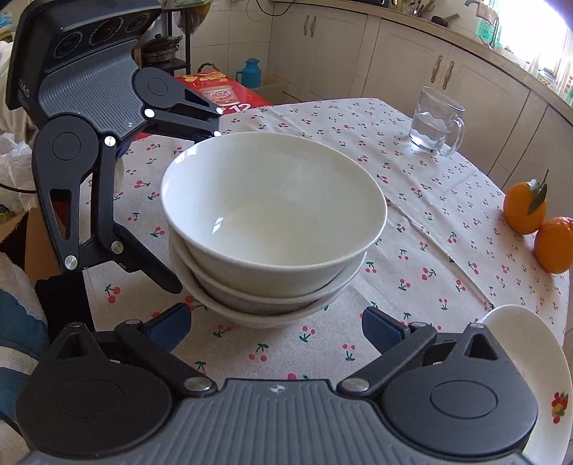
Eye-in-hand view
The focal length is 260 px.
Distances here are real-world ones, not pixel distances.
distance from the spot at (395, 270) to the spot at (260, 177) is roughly 0.140 m
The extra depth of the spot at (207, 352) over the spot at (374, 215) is 0.031 m.
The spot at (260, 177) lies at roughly 0.168 m from the camera.
